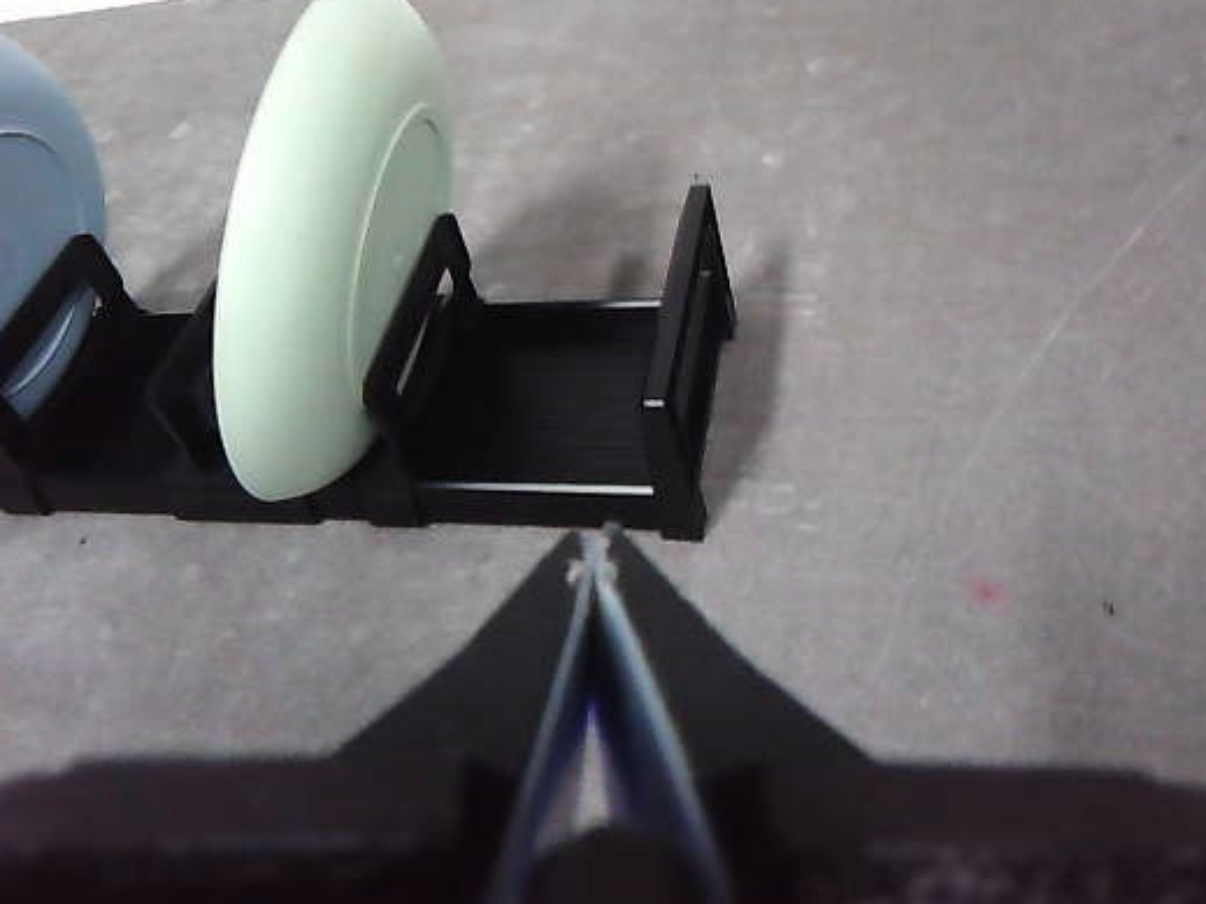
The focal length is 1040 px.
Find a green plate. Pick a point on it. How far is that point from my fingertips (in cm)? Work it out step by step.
Where the fingertips would meet: pixel (603, 606), depth ≈ 12.3 cm
Green plate: pixel (326, 245), depth ≈ 32.4 cm
Ahead = object depth - fingertip depth = 32.4 - 12.3 = 20.1 cm
Right of the fingertips ≈ -8.4 cm
Down from the fingertips ≈ -6.3 cm
Distance = √(ahead² + right² + down²) = √(20.1² + (-8.4)² + (-6.3)²) = 22.7 cm
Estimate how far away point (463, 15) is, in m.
0.744
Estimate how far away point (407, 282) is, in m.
0.420
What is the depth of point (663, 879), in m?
0.085
